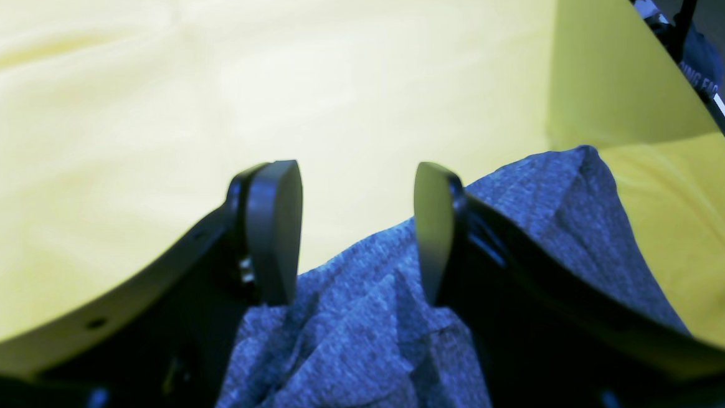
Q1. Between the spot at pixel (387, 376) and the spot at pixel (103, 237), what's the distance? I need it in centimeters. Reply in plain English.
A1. They're about 18.0 cm apart.

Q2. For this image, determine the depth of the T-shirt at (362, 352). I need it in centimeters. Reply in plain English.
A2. Depth: 18.0 cm.

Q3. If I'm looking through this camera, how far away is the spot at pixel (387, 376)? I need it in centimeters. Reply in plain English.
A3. Looks like 18.0 cm.

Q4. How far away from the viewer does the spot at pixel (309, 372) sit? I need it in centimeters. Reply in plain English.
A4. That's 17.0 cm.

